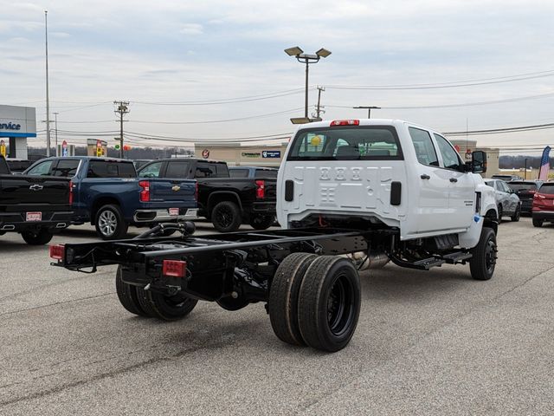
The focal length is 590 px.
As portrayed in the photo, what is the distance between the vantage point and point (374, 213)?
288 inches

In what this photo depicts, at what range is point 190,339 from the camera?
5547 millimetres

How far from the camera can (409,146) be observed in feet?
23.7

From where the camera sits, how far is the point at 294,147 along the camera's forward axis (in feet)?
26.3

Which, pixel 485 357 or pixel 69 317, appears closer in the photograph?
pixel 485 357

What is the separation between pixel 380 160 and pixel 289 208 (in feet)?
4.66

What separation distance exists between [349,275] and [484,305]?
2.74 m

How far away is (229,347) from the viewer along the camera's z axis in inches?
209

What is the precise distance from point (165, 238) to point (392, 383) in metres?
2.63

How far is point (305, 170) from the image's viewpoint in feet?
25.7

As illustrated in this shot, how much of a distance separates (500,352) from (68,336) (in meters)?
3.96

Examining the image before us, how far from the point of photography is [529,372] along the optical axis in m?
4.79

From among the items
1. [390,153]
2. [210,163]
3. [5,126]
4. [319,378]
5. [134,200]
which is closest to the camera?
[319,378]

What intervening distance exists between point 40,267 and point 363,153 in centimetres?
547

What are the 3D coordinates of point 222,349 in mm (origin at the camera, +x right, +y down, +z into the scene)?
(-477, 1249, 5246)

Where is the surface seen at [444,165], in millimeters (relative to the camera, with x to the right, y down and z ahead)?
(2300, -576, 8164)

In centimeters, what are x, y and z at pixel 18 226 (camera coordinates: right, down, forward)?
(-476, 34, 1095)

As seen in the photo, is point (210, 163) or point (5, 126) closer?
point (210, 163)

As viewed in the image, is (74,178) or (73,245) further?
(74,178)

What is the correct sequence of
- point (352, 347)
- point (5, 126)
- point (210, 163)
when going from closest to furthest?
point (352, 347) < point (210, 163) < point (5, 126)

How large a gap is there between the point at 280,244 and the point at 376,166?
2.14 meters

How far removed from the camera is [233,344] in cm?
541

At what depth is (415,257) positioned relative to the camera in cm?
823
